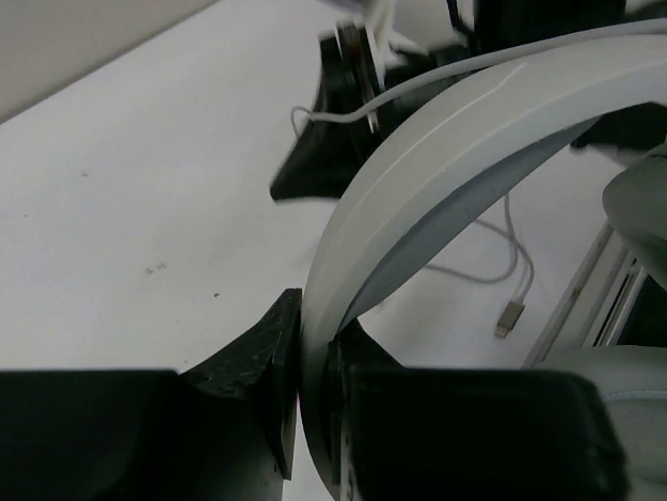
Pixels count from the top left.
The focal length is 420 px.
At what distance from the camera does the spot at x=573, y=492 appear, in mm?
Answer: 30mm
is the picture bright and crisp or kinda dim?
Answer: it's fairly dim and a bit soft, with the dark parts losing most of their detail.
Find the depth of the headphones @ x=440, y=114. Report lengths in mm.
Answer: 89mm
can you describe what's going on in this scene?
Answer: a black gripper is closed around the curved band of a pair of pale grey headphones over a white surface. a thin cable with a metal-tipped plug lies on the surface behind it, and there's some black equipment near the top. part of a dark object with a silvery edge shows at the right.
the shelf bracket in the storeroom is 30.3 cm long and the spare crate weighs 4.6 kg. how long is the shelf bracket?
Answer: 30.3 cm
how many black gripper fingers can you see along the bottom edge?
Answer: two
